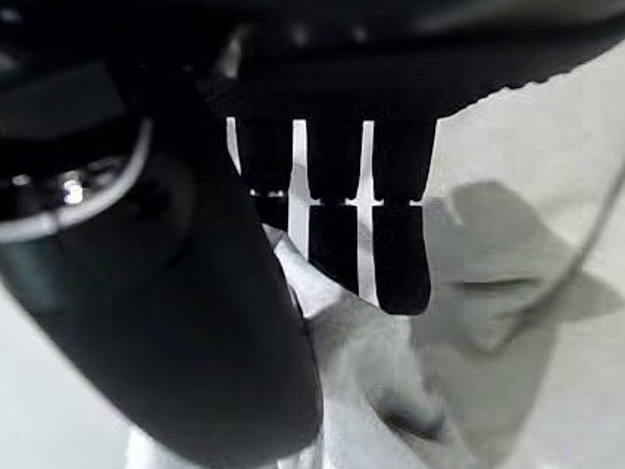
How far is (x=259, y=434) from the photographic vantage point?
7.6 cm

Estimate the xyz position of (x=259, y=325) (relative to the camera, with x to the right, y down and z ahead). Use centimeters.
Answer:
(-0.8, 1.4, 6.7)

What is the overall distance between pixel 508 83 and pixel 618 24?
0.78 inches

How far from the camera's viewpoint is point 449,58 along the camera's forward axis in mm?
66

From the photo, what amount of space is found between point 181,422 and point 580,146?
0.21 metres

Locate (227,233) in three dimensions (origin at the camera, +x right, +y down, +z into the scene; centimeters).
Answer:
(-1.2, 0.0, 6.0)

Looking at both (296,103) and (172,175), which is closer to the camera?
(172,175)

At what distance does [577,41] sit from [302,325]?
0.07 metres

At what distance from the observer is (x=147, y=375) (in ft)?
0.21

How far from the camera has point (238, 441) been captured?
2.99 inches

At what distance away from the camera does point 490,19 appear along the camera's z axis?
6.2cm

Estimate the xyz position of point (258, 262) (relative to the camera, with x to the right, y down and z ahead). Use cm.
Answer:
(-0.8, 0.4, 6.5)

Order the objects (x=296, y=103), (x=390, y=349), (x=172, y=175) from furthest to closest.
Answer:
(x=390, y=349)
(x=296, y=103)
(x=172, y=175)

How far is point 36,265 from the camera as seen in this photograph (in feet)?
0.17

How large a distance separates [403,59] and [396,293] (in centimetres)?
10.1

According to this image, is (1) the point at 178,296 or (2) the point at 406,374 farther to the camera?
(2) the point at 406,374

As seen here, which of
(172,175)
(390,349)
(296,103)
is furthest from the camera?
(390,349)

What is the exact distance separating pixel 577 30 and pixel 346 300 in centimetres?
6.2

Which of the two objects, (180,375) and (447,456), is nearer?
(180,375)

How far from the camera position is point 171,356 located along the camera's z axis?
6.3cm

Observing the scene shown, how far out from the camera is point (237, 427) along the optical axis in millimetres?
74

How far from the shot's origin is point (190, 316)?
0.06 meters
